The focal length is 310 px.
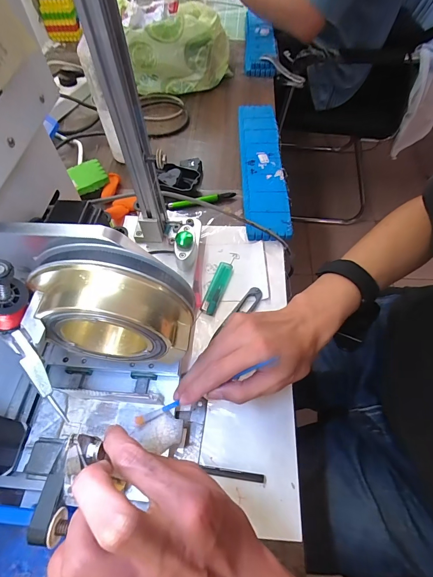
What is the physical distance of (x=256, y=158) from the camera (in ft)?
1.83

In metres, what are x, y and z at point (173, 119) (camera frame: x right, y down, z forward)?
(-0.089, -0.349, 0.646)

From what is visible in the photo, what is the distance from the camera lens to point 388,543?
0.37 meters

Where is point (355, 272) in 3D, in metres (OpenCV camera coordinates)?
(0.153, -0.017, 0.345)

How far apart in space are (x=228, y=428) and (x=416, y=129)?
3.784 feet

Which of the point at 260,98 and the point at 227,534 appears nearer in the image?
the point at 227,534

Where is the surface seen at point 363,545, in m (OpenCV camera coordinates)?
(0.171, 0.300, 0.366)

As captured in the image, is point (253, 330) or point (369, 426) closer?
point (253, 330)

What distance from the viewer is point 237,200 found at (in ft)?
1.72

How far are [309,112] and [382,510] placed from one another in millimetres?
1046

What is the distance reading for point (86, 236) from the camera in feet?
0.67

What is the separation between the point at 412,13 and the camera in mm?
858

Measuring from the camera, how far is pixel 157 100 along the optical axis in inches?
26.55

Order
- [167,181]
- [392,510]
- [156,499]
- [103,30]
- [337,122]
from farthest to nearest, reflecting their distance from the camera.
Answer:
[337,122], [167,181], [392,510], [103,30], [156,499]

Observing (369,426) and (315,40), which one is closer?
(369,426)

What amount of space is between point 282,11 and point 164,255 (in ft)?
2.31

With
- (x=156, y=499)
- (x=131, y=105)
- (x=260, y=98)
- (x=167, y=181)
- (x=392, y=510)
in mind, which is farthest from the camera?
(x=260, y=98)

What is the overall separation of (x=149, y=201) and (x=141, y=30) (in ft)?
1.49

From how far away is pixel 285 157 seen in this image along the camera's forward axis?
1585 millimetres

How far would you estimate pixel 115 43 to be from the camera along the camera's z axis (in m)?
0.26

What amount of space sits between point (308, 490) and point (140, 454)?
32.0 cm

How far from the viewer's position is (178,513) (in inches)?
6.34

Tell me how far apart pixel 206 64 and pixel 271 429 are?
708 mm
